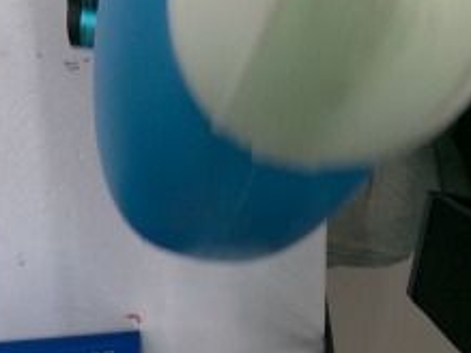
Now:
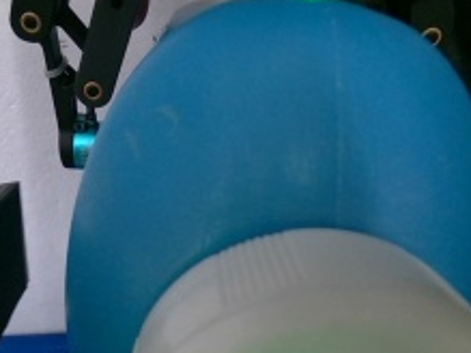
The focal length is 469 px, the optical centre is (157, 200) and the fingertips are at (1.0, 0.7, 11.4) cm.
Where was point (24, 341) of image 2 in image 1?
[39, 345]
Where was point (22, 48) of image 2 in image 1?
[39, 69]
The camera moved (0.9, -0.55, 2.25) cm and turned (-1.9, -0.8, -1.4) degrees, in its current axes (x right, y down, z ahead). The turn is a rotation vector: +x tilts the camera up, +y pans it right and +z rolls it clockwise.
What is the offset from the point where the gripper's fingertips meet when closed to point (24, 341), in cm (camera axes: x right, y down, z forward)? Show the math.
In image 1: (39, 345)
Lens distortion: small
Without the rotation = (39, 345) rotated by (1.9, 0.8, 1.4) degrees = (44, 325)
Shift in x = 44 − 24 = 20 px
Pixels from centre = 44 − 157 = -113 px
Depth = (focal length × move right − pixels from centre × move ahead) / shift = (469 × 0.9 − (-113) × 2.25) / 20 = (422.1 − (-254.25)) / 20 = 676.35 / 20 = 33.8 cm
Right of the camera = (x − centre x) × depth / focal length = (24 − 157) × 33.8 / 469 = -9.6 cm
Down from the camera = (y − centre y) × depth / focal length = (341 − 200) × 33.8 / 469 = 10.2 cm
From the fingertips = (right, down, depth) − fingertips = (-9.6, 10.2, 33.8) − (1.0, 0.7, 11.4) = (-10.6, 9.5, 22.4) cm
Would closing now pinch that exact spot? no
